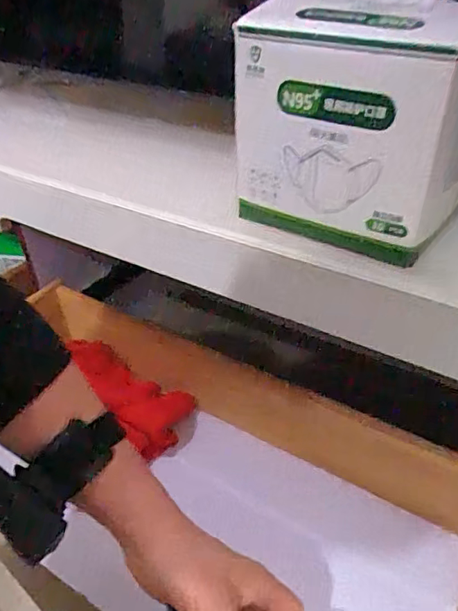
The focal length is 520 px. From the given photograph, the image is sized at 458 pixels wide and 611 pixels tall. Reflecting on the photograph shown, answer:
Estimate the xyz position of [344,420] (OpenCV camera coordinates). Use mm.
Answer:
(109, 110, 490)

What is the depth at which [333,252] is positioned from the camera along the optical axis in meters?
0.380

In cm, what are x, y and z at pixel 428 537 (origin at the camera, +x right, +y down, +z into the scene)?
(18.8, 21.9, 47.7)

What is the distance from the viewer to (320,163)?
0.354m

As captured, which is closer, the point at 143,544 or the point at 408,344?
the point at 143,544

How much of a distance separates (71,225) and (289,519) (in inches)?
14.07

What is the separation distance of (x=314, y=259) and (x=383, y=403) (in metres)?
0.148

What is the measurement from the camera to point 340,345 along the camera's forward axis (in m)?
0.404

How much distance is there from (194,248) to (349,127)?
0.162 meters

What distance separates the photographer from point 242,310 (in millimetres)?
448

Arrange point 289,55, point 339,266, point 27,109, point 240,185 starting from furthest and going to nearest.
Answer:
1. point 27,109
2. point 240,185
3. point 339,266
4. point 289,55

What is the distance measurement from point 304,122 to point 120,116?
41.7cm

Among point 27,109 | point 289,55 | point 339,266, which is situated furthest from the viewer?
point 27,109

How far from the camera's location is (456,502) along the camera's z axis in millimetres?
453

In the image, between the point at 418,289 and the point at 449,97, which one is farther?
the point at 418,289

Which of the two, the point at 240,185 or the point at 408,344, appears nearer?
the point at 408,344

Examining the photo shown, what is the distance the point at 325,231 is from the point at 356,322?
6.9 centimetres

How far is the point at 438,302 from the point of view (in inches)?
13.34

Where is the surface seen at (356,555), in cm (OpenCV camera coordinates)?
(11.8, 23.1, 46.7)

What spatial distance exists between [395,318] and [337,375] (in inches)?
4.11

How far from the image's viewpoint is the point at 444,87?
291mm

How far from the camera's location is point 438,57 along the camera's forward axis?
0.945 feet

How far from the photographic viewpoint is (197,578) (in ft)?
1.027
